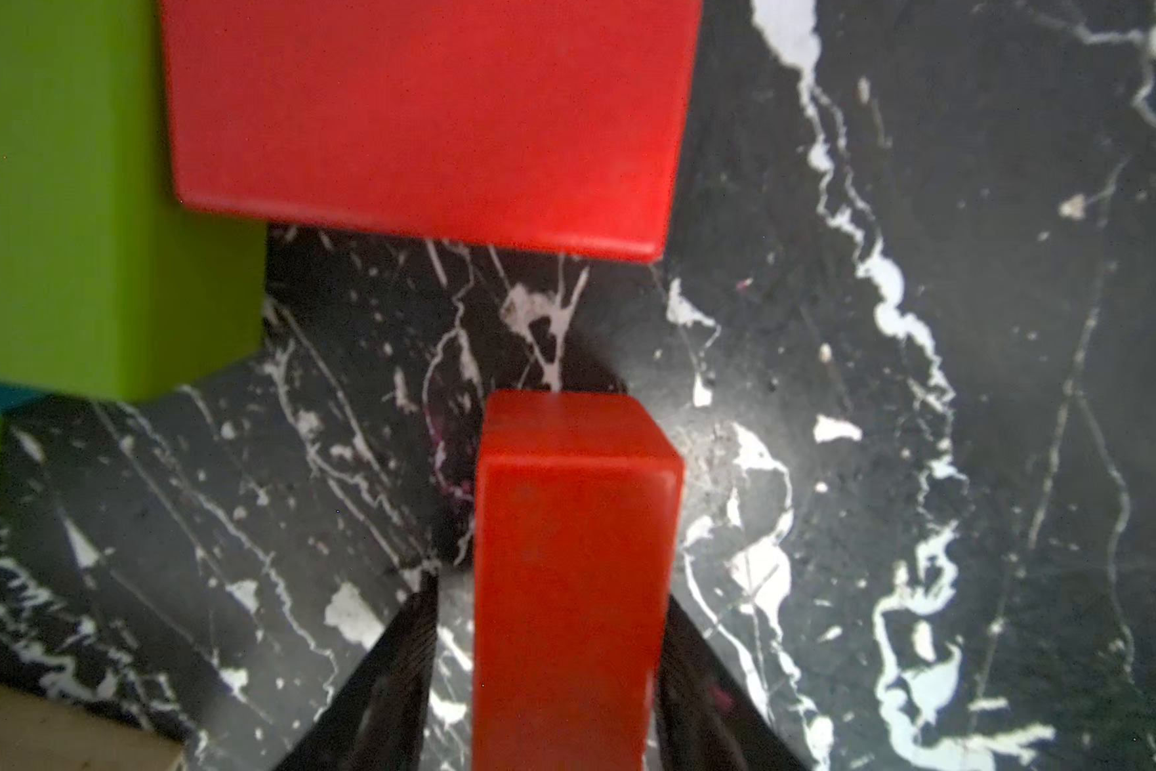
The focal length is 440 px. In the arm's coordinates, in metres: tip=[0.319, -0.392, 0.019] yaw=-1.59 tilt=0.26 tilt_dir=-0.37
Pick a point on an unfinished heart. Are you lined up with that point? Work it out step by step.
Unfinished heart: pixel (64, 189)
Where the gripper would land: (544, 607)
Offset right in the image ~ -0.054 m
Offset up in the image ~ 0.078 m
Image right, in the arm's axes = (cos(yaw), sin(yaw)) = (cos(-1.59), sin(-1.59)) = (-0.019, -1.000)
Image up, in the arm's axes = (-sin(yaw), cos(yaw)) = (1.000, -0.019)
Move = offset right * image right + offset up * image up = -0.054 * (-0.019, -1.000) + 0.078 * (1.000, -0.019) = (0.079, 0.053) m
Target = tip + move = (0.319, -0.392) + (0.079, 0.053) = (0.398, -0.339) m
Length of the move = sqrt(0.079**2 + 0.053**2) = 0.095 m
Lined up (within 0.02 m)? 0.095 >= 0.02, so no
